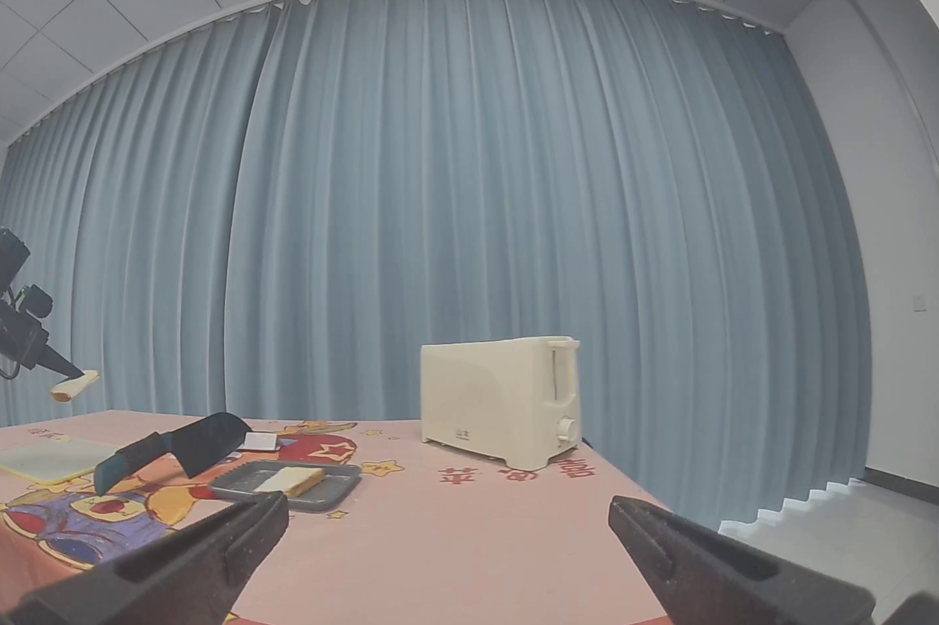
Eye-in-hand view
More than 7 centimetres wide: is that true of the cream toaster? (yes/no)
yes
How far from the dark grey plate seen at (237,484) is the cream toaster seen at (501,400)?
approximately 32.7 centimetres
